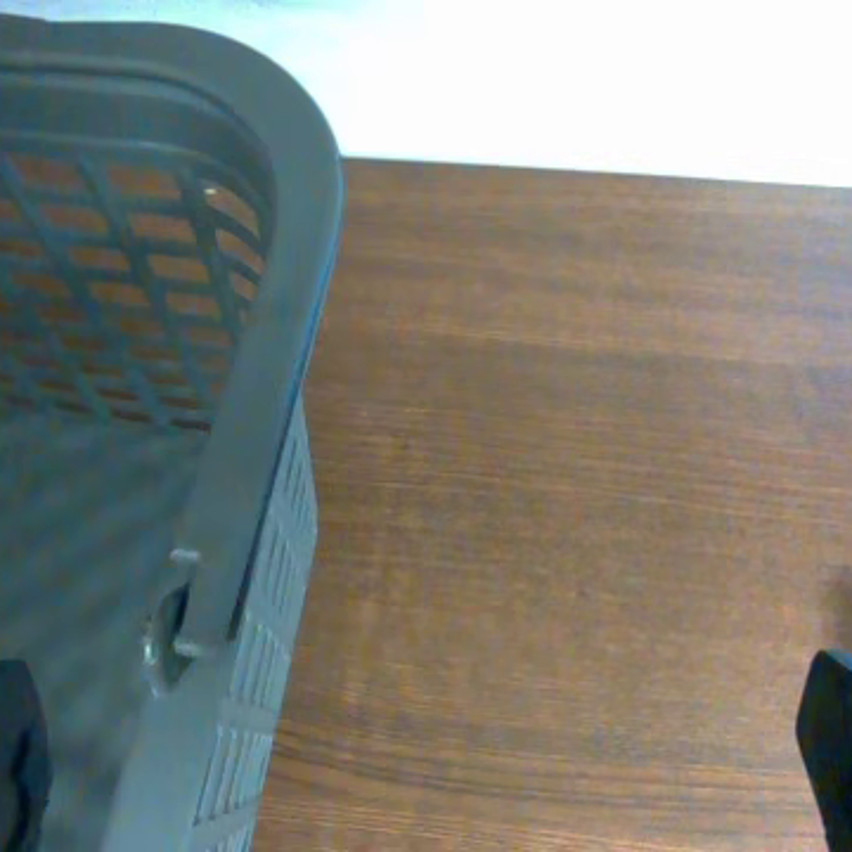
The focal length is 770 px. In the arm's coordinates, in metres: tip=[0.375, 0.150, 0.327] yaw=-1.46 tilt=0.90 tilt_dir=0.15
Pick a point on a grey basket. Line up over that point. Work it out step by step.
Grey basket: at (5, 204)
Spot straight below the gripper: (453, 770)
Error right in the image ~ -0.172 m
Error up in the image ~ 0.197 m
Image right, in the arm's axes = (cos(yaw), sin(yaw)) = (cos(-1.46), sin(-1.46)) = (0.111, -0.994)
Image up, in the arm's axes = (-sin(yaw), cos(yaw)) = (0.994, 0.111)
Move = error right * image right + error up * image up = -0.172 * (0.111, -0.994) + 0.197 * (0.994, 0.111) = (0.177, 0.193) m
New position = tip + move = (0.375, 0.150) + (0.177, 0.193) = (0.552, 0.343) m
Distance to move = sqrt(0.177**2 + 0.193**2) = 0.262 m
Lined up to begin with (within 0.02 m)? 0.262 >= 0.02, so no
